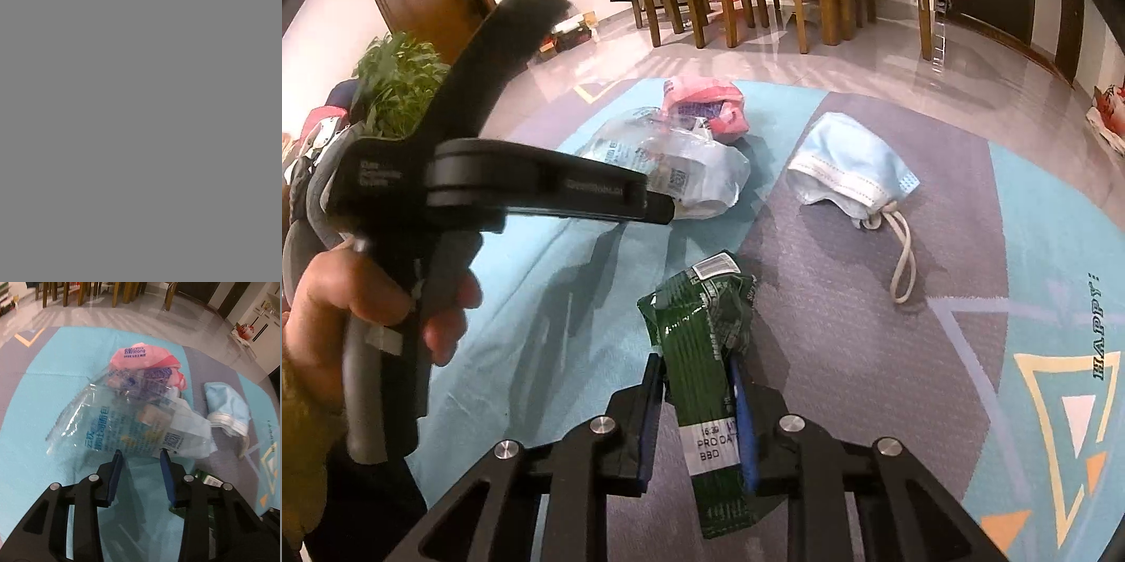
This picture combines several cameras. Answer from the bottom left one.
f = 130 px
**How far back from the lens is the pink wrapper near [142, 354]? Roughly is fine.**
about 103 millimeters

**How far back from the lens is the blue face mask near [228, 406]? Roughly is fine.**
about 127 millimeters

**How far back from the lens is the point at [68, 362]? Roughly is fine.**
about 150 millimeters

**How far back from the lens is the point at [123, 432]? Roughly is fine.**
about 103 millimeters

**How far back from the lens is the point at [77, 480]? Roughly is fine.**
about 105 millimeters

